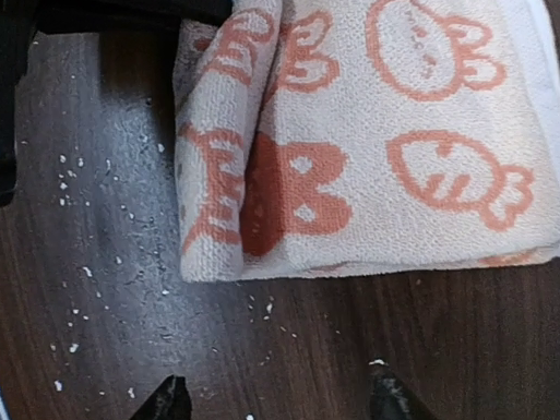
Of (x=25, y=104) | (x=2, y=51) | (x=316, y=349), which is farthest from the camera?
(x=25, y=104)

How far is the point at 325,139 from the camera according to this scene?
0.138 m

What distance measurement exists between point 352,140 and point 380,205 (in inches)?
1.06

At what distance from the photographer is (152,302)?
0.169 m

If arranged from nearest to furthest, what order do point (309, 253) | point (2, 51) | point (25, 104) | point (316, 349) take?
point (2, 51) → point (309, 253) → point (316, 349) → point (25, 104)

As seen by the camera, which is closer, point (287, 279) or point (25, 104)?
point (287, 279)

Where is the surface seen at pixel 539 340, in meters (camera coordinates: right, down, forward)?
(0.130, 0.067, 0.146)

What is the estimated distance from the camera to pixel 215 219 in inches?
4.58

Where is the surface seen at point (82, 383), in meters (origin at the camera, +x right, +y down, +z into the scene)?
(-0.111, 0.100, 0.174)

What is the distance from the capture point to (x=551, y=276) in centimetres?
14.6

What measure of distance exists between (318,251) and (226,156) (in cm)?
4.8

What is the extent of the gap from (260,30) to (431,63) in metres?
0.072

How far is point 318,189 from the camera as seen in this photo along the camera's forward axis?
0.136 metres

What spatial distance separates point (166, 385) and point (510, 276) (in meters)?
0.152

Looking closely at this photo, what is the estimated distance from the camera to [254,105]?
0.441 feet

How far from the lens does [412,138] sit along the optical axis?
0.135 metres

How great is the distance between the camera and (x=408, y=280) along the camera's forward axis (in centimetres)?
15.5

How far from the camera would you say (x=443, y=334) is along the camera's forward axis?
15.3 centimetres

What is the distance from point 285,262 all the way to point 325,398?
7.6 centimetres

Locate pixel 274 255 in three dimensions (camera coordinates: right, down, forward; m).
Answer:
(-0.002, 0.017, 0.137)

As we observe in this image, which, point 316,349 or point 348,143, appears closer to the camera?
point 348,143

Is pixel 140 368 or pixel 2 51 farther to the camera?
pixel 140 368

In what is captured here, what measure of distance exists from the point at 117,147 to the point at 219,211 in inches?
3.51
